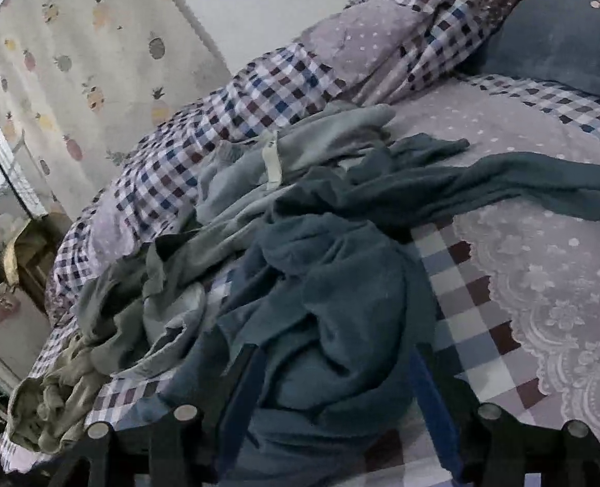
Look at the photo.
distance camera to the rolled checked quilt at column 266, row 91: 66 centimetres.
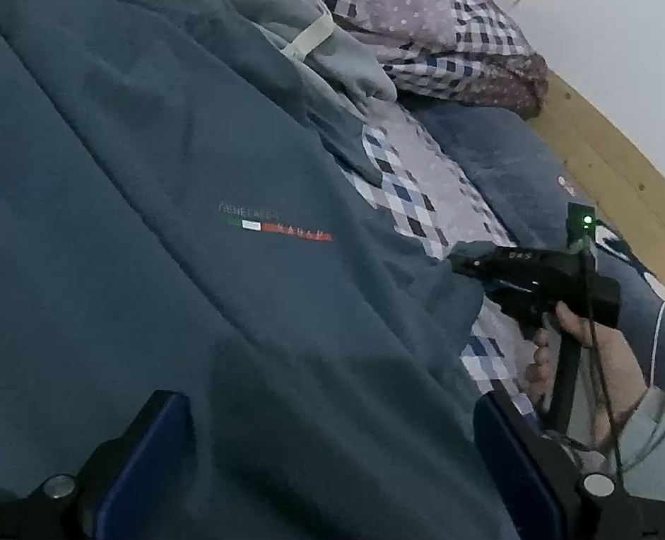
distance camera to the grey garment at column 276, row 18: 44 centimetres.
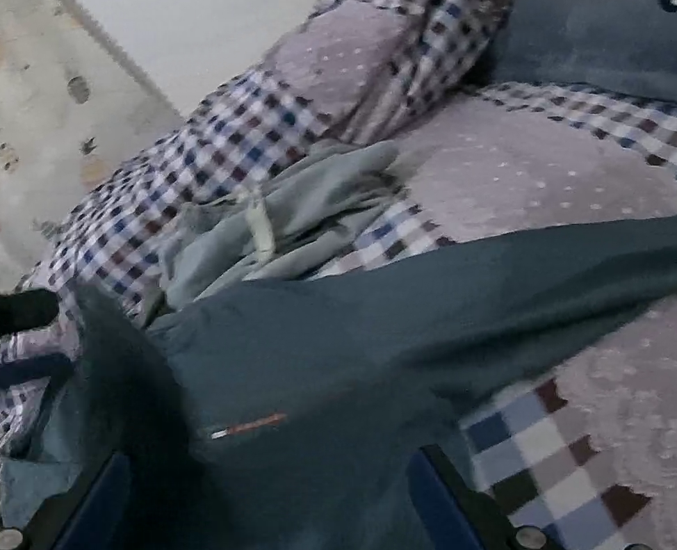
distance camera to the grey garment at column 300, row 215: 54 centimetres.
